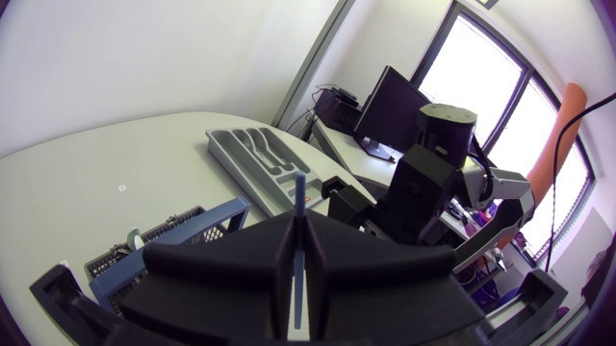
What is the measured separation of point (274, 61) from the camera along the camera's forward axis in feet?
3.501

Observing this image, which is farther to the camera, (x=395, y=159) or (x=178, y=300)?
(x=395, y=159)

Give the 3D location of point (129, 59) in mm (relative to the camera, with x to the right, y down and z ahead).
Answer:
(-486, -281, 438)

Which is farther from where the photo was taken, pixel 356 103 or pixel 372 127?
pixel 356 103

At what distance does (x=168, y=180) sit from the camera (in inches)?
18.40

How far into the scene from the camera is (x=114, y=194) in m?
0.341

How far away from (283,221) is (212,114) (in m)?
0.856

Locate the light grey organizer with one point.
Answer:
(252, 153)

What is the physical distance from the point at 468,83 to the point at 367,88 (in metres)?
1.172

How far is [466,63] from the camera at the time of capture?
1.662 m

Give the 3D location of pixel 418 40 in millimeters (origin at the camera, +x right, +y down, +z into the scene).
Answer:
(1175, -1146, 1698)

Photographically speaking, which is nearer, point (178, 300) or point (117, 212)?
point (178, 300)

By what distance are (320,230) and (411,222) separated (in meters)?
0.123

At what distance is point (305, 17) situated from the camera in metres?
1.007

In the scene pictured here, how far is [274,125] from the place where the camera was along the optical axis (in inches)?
41.77

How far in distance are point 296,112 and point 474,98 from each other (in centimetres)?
192.3

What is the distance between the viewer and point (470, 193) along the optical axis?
180mm

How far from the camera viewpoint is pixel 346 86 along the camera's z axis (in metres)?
2.097
